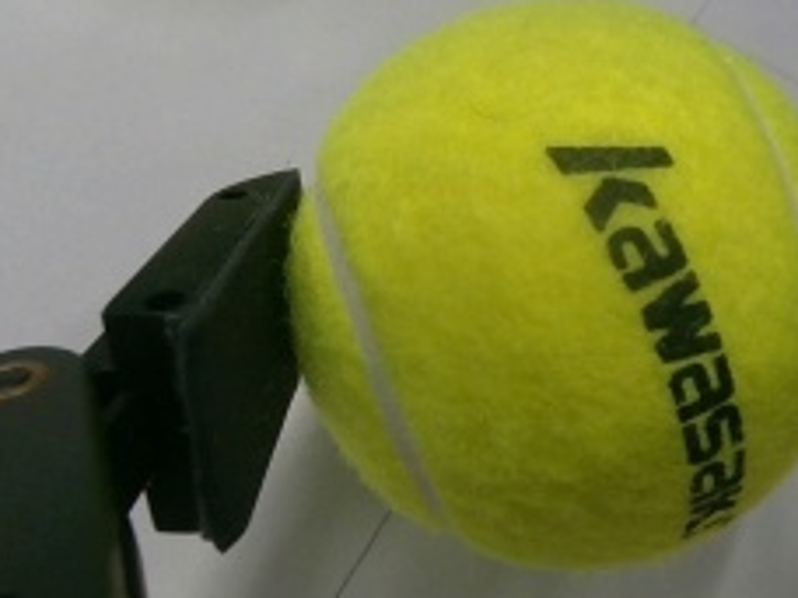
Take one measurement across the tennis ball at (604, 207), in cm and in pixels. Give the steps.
Physical size ≈ 5.1 cm
Edges: (460, 532), (684, 27)
Apparent size = sqrt((684 - 460)^2 + (532 - 27)^2) = 552 px
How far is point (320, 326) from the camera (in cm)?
7.1
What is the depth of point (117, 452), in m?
0.073
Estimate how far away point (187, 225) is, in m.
0.088
